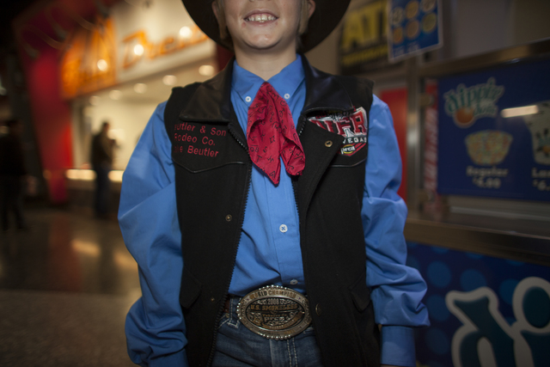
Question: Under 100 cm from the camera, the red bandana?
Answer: yep

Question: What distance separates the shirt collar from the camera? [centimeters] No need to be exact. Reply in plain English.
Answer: The image puts the shirt collar at a depth of 63 cm.

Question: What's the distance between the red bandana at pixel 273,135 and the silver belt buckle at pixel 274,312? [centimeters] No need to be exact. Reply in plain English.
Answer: The vector from the red bandana at pixel 273,135 to the silver belt buckle at pixel 274,312 has a length of 24 cm.

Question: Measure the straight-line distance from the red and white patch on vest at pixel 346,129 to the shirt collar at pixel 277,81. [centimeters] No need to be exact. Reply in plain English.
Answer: distance from the red and white patch on vest at pixel 346,129 to the shirt collar at pixel 277,81 is roughly 13 cm

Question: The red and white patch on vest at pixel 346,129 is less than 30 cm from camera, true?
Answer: nope

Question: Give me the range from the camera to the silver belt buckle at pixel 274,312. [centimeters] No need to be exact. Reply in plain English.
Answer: The silver belt buckle at pixel 274,312 appears at a camera distance of 58 cm.

